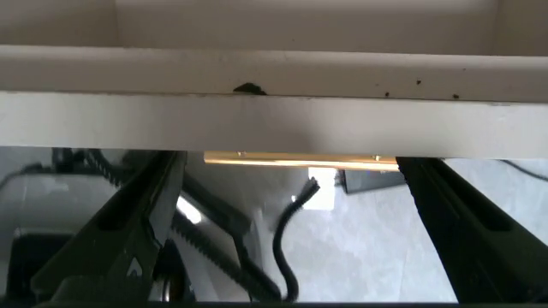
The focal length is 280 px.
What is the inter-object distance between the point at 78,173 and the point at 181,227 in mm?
186

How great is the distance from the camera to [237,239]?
489 mm

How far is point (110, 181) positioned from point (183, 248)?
0.514 feet

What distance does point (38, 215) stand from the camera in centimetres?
46.6

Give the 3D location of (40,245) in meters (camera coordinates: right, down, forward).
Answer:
(-0.396, 0.156, 0.476)

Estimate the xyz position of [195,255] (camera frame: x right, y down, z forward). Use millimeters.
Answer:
(-129, 171, 470)

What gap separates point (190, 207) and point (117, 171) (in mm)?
123

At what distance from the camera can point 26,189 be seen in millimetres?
458

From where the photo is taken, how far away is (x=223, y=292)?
1.629ft

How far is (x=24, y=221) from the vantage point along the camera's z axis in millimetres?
471

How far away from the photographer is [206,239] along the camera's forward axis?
1.531 feet

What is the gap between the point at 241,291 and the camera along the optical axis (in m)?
0.495

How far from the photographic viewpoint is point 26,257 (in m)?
0.474

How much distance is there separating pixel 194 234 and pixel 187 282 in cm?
10.2

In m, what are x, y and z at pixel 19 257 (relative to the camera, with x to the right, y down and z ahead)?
(-0.429, 0.177, 0.473)

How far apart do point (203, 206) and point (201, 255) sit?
83 mm

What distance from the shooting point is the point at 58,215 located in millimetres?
464
